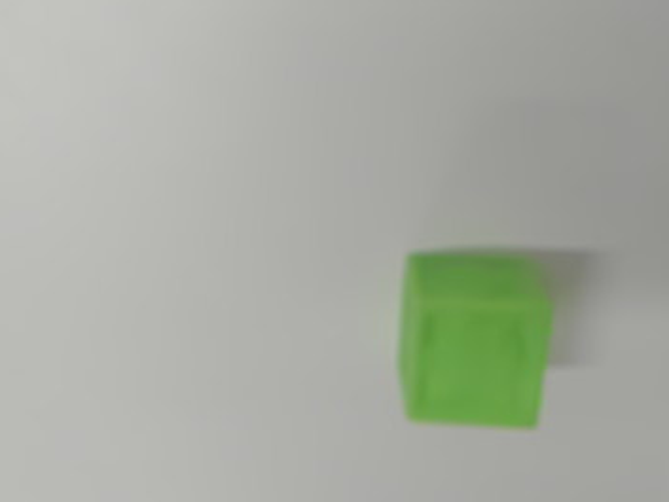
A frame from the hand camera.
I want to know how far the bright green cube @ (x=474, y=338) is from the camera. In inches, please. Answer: 15.0in
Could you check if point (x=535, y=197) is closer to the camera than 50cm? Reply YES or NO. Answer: YES
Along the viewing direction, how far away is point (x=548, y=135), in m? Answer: 0.405m
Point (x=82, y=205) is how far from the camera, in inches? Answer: 16.3in
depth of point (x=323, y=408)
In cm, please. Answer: 44.7cm
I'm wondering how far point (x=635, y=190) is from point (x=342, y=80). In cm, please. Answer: 13.5cm
